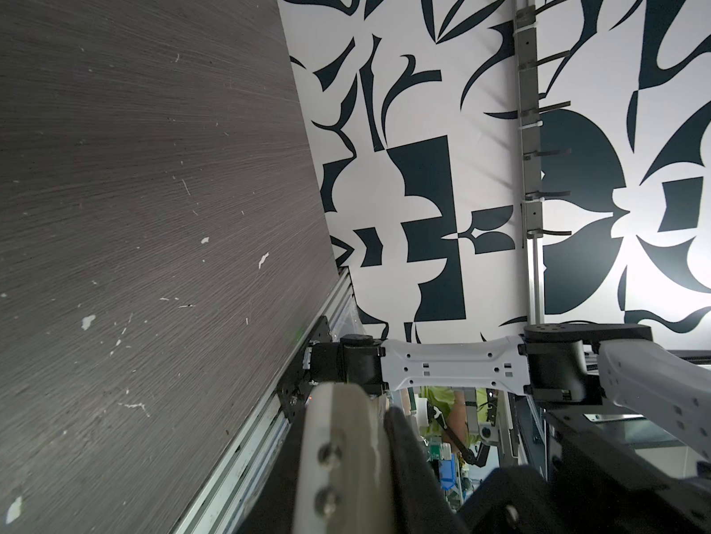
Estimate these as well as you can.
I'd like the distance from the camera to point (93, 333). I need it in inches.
8.7 in.
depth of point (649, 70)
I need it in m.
0.530 m.
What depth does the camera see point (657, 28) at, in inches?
20.0 in.
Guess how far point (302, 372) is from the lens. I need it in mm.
497 mm.
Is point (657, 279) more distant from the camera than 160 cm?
Nope.
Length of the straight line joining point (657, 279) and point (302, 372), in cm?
74.5 cm.
